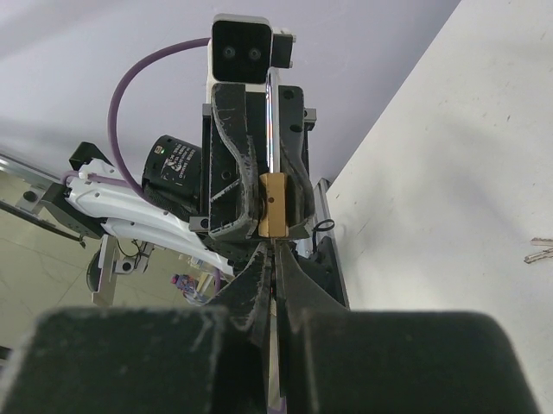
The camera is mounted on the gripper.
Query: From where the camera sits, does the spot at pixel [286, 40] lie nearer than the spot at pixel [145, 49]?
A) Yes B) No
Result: A)
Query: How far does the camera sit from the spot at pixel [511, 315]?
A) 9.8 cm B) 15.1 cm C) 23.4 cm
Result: C)
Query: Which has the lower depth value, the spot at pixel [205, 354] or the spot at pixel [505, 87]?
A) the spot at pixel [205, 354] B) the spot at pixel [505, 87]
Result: A)
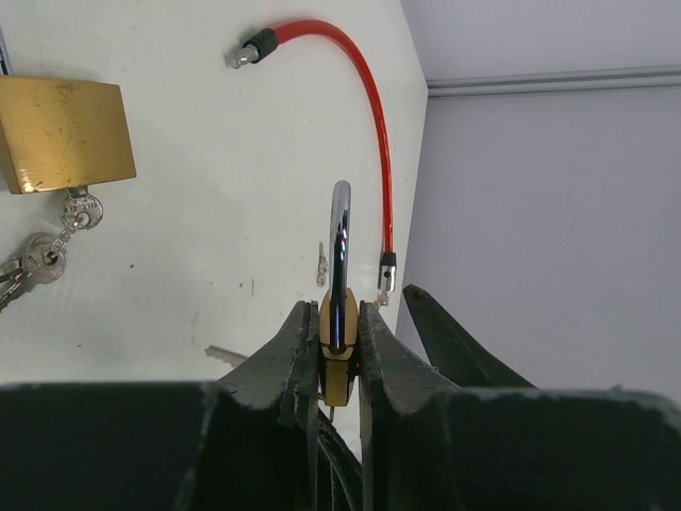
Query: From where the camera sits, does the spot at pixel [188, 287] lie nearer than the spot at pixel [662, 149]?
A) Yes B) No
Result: A)
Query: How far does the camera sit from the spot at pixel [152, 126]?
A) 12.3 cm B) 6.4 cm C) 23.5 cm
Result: C)
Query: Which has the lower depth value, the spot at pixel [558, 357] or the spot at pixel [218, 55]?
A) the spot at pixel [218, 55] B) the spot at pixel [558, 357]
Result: A)
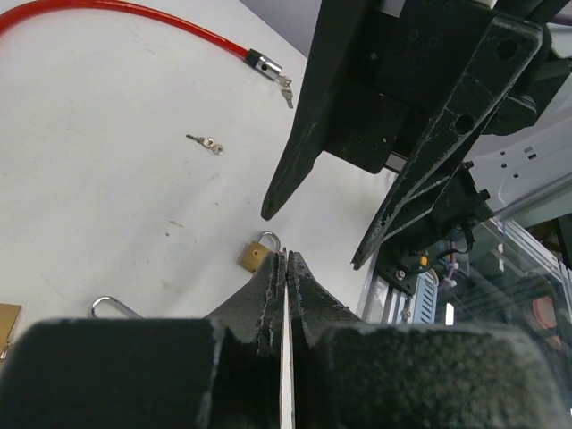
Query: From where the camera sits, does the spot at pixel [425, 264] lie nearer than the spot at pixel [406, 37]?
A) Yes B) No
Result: B)
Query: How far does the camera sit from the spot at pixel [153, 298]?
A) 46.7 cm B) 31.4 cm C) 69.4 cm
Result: B)
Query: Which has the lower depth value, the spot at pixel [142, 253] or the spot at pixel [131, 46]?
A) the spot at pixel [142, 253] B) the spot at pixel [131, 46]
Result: A)
